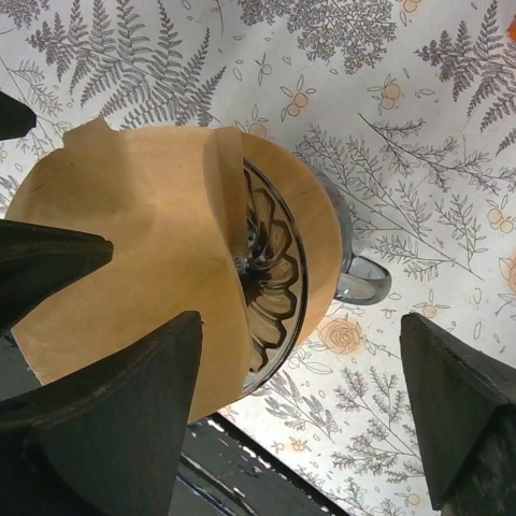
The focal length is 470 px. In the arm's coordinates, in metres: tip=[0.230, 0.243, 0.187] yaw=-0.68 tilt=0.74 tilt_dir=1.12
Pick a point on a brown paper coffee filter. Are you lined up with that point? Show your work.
Brown paper coffee filter: pixel (138, 187)
Spot straight below the gripper: (331, 280)
Error right in the image ≈ -0.052 m
Error up in the image ≈ 0.043 m
Image right, in the arm's axes = (cos(yaw), sin(yaw)) = (cos(-0.68), sin(-0.68)) = (0.778, -0.629)
Image up, in the arm's axes = (-sin(yaw), cos(yaw)) = (0.629, 0.778)
Move = error right * image right + error up * image up = -0.052 * (0.778, -0.629) + 0.043 * (0.629, 0.778) = (-0.013, 0.066) m
Target = tip + move = (0.230, 0.243) + (-0.013, 0.066) = (0.217, 0.309) m
Distance to move = sqrt((-0.013)^2 + 0.066^2) = 0.067 m
Lined up (within 0.02 m)? 0.067 >= 0.02, so no
